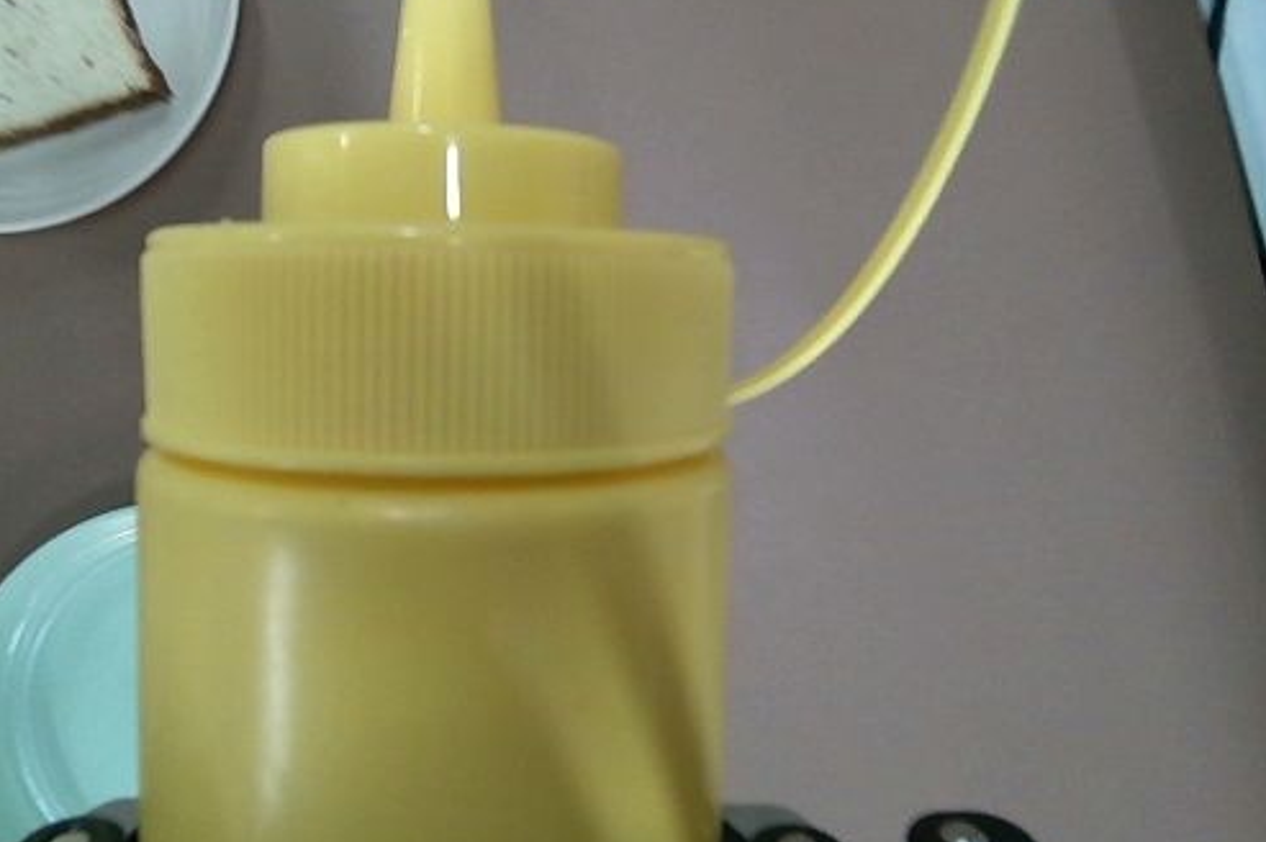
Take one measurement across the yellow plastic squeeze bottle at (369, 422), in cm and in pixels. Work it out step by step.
Real size ≈ 4.8 cm
Edges: (145, 420), (725, 426)
Size in the image = √((725 − 145)² + (426 − 420)²) = 580 px
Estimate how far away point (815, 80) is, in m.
0.423
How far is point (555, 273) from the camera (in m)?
0.070
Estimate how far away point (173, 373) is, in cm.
7.7
